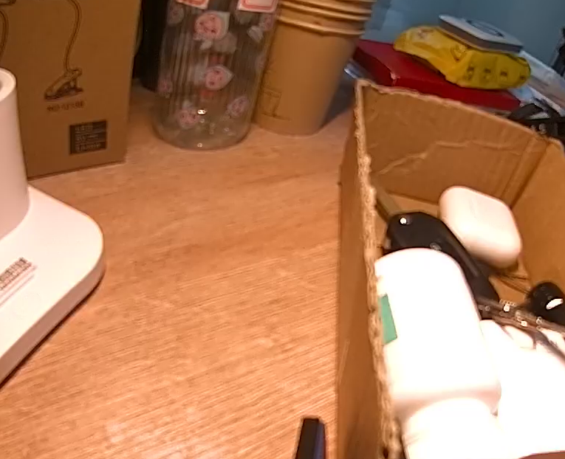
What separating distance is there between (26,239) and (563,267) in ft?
0.819

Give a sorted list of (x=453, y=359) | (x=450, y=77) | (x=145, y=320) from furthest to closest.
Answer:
(x=450, y=77), (x=145, y=320), (x=453, y=359)

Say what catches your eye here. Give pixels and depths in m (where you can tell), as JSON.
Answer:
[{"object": "white earbud case", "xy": [481, 225], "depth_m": 0.216}, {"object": "glass jar", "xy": [207, 66]}, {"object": "paper cups", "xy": [318, 44], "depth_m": 0.268}, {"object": "white carton", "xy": [547, 428], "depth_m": 0.117}, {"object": "white bottle", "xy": [436, 332], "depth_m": 0.126}]

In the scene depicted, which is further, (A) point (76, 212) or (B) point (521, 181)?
(B) point (521, 181)

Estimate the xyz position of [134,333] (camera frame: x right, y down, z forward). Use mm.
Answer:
(-56, 36, 159)

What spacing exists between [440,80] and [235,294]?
0.311m

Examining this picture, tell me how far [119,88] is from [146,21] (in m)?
0.130

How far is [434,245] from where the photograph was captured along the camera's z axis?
0.200 metres

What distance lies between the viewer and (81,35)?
19.3 cm

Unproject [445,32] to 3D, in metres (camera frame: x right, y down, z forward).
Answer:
(0.149, -0.200, 0.395)

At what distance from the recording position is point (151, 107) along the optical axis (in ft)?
1.040

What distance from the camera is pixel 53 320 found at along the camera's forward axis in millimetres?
149

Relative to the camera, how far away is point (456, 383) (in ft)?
0.369

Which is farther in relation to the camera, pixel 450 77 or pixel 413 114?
pixel 450 77

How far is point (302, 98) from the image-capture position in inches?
11.68

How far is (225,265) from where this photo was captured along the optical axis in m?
0.198

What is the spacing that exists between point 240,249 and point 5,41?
0.157 metres

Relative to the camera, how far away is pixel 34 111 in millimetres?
203
